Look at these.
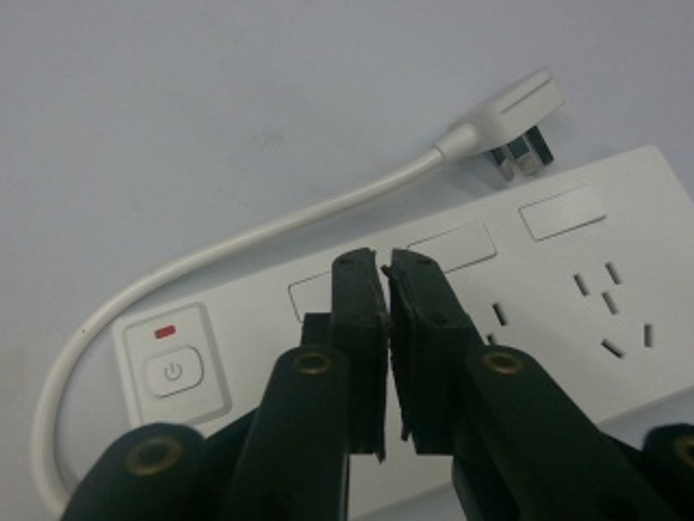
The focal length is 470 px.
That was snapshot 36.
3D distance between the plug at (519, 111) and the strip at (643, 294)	77 millimeters
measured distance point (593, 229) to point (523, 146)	42 millimeters
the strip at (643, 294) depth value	162 millimeters
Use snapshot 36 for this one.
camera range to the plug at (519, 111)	174 millimeters
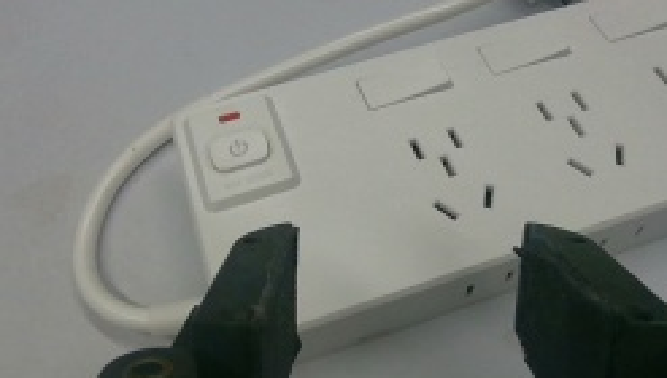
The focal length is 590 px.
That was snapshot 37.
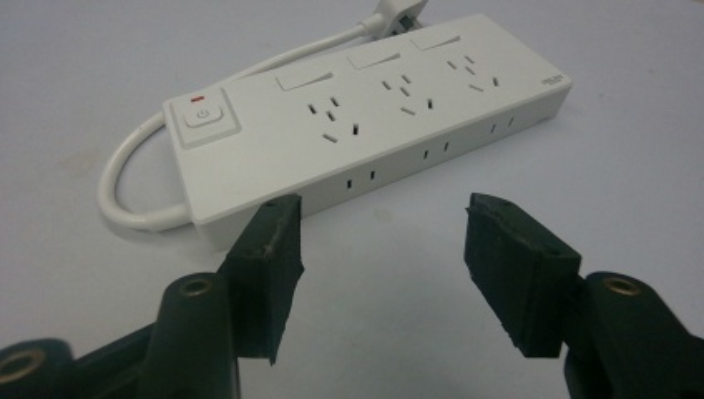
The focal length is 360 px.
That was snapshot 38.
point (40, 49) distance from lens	260 millimeters
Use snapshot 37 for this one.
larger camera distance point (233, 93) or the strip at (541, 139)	point (233, 93)
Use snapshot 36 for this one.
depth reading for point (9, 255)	193 millimeters
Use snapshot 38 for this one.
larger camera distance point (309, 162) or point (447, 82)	point (447, 82)
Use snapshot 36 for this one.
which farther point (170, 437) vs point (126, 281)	point (126, 281)
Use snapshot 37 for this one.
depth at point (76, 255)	189 millimeters
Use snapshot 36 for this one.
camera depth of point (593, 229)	169 millimeters
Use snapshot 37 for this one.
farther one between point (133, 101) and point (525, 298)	point (133, 101)
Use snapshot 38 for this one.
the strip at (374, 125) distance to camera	179 millimeters
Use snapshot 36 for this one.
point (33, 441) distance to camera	164 millimeters
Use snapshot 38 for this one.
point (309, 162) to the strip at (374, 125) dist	39 millimeters
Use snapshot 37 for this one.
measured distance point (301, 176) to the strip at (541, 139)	75 millimeters
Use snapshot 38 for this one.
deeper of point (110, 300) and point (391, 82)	point (391, 82)
